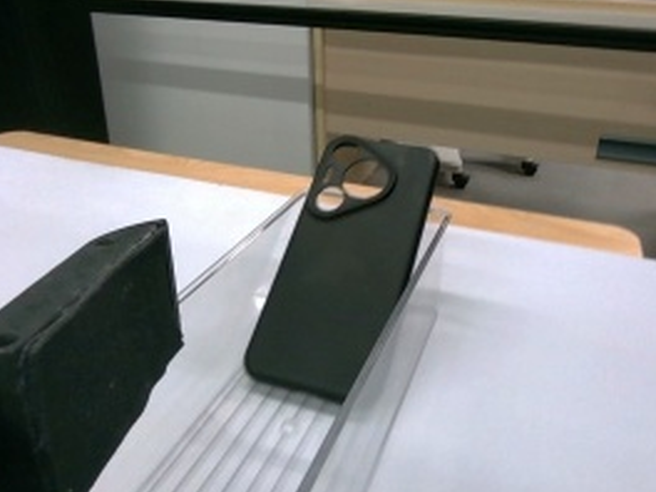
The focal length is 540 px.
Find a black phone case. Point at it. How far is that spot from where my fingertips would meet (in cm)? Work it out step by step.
Where the fingertips would meet: pixel (418, 237), depth ≈ 11.2 cm
Black phone case: pixel (346, 264), depth ≈ 30.9 cm
Ahead = object depth − fingertip depth = 30.9 − 11.2 = 19.7 cm
Right of the fingertips ≈ -2.6 cm
Down from the fingertips ≈ 2.7 cm
Distance = √(ahead² + right² + down²) = √(19.7² + (-2.6)² + 2.7²) = 20.1 cm
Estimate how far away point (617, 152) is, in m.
1.409
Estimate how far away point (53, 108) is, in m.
1.544
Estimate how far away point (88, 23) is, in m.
1.458
